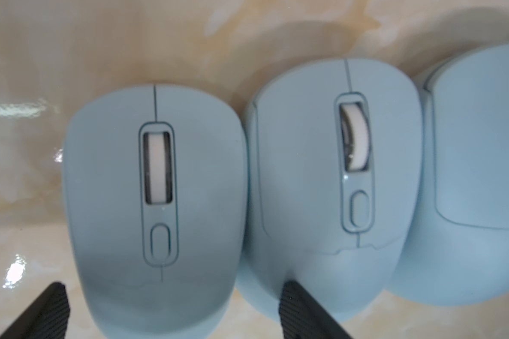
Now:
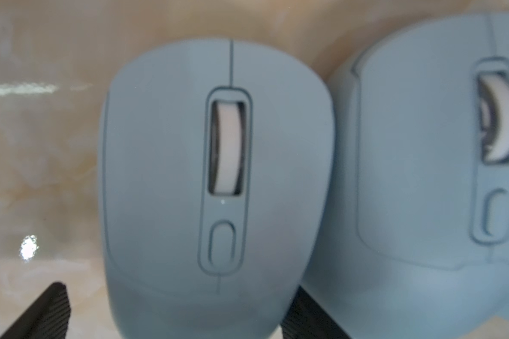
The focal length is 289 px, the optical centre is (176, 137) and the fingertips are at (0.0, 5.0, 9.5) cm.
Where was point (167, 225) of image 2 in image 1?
[113, 226]
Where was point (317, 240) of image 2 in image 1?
[245, 236]
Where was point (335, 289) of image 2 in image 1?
[254, 276]
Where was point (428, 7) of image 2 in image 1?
[320, 50]
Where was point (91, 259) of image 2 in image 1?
[63, 263]
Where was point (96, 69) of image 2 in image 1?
[61, 103]
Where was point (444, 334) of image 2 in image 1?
[339, 308]
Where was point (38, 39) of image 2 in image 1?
[13, 80]
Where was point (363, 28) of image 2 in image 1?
[271, 66]
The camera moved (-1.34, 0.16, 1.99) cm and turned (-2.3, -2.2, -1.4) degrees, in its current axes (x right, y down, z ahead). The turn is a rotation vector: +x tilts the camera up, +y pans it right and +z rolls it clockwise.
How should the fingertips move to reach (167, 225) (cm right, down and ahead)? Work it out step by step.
Match in image 1: (113, 226)
Lens distortion: small
With the camera's turn undone = (113, 226) rotated by (2.3, 2.2, 1.4) degrees = (123, 211)
Shift in x = 123 − 167 = -44 px
Pixels from centre = 123 − 176 = -53 px
Depth = (focal length × move right − pixels from centre × move ahead) ÷ shift = (289 × (-1.34) − (-53) × 1.99) ÷ (-44) = (-387.26 − (-105.47)) ÷ (-44) = -281.79 ÷ (-44) = 6.4 cm
Right of the camera ≈ -0.2 cm
Down from the camera ≈ 1.8 cm
Offset = (right, down, depth) − fingertips = (-0.2, 1.8, 6.4) − (0.0, 5.0, 9.5) = (-0.2, -3.2, -3.1) cm
Is that point where the fingertips would close? no
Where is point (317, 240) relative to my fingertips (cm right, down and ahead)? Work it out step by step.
Match in image 1: (245, 236)
Lens distortion: small
With the camera's turn undone = (245, 236) rotated by (2.3, 2.2, 1.4) degrees = (254, 226)
Shift in x = 254 − 317 = -63 px
Pixels from centre = 254 − 176 = 78 px
Depth = (focal length × move right − pixels from centre × move ahead) ÷ shift = (289 × (-1.34) − 78 × 1.99) ÷ (-63) = (-387.26 − 155.22) ÷ (-63) = -542.48 ÷ (-63) = 8.6 cm
Right of the camera ≈ 4.2 cm
Down from the camera ≈ 2.9 cm
Offset = (right, down, depth) − fingertips = (4.2, 2.9, 8.6) − (0.0, 5.0, 9.5) = (4.2, -2.1, -0.9) cm
Is that point where the fingertips would close? no
